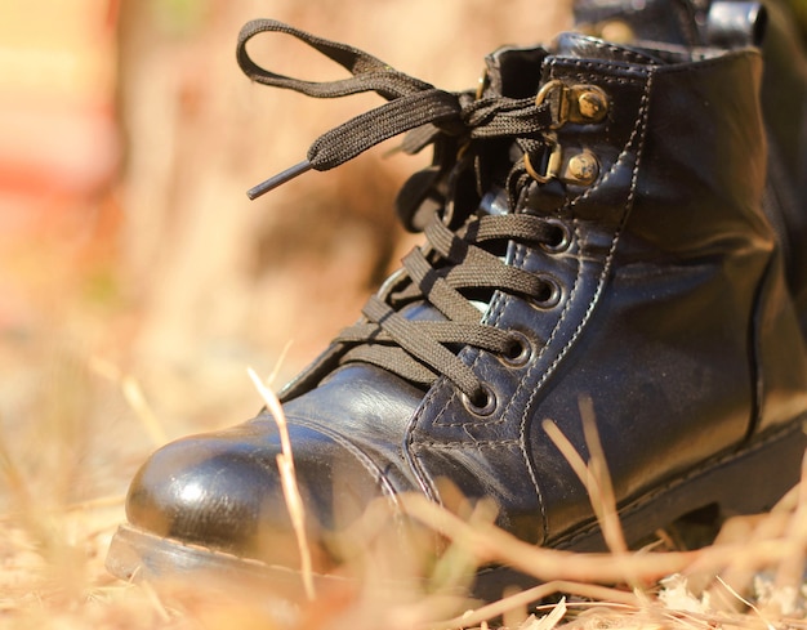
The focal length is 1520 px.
Question: What is the depth value of the boot toe cap at pixel (243, 492)?
(A) 49 cm
(B) 96 cm
(C) 134 cm
(D) 68 cm
Answer: (A) 49 cm

Question: distance pixel (545, 233) and the brass eyelet at pixel (573, 103)
(A) 5 cm
(B) 11 cm
Answer: (A) 5 cm

Question: Quick sanity check: the brass eyelet at pixel (573, 103) more than 40 cm out from the camera?
(A) No
(B) Yes
Answer: (B) Yes

Question: Distance between the boot toe cap at pixel (243, 492) and pixel (571, 231) please
(A) 3 cm
(B) 9 cm
(C) 16 cm
(D) 5 cm
Answer: (C) 16 cm

Question: How far does pixel (545, 233) lie from the point of view of this shot?
(A) 35 cm
(B) 92 cm
(C) 149 cm
(D) 56 cm
Answer: (D) 56 cm

Question: is pixel (571, 231) closer than 90 cm to the camera
(A) Yes
(B) No
Answer: (A) Yes

Question: From pixel (674, 282), how far is pixel (563, 117)?
(A) 4 cm
(B) 2 cm
(C) 14 cm
(D) 8 cm
Answer: (D) 8 cm

